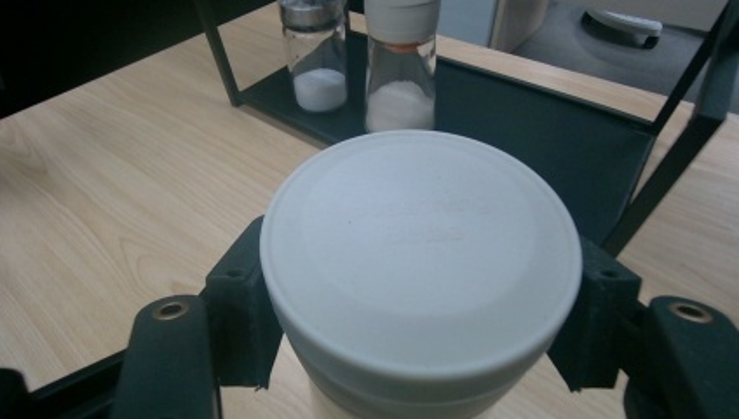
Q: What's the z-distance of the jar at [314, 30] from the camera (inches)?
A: Approx. 14.5 in.
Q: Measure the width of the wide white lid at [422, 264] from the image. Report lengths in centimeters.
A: Approx. 6.2 cm.
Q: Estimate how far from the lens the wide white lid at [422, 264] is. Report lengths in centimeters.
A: Approx. 7.2 cm.
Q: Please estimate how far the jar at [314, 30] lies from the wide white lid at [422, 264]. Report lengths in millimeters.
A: Approx. 354 mm.
